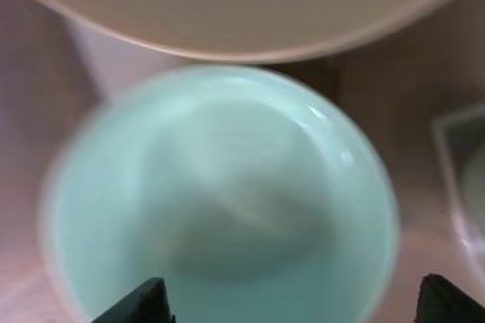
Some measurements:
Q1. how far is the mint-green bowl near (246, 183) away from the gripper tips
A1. ~107 millimetres

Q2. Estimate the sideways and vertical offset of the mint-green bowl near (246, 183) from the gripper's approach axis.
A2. left: 24 millimetres, down: 30 millimetres

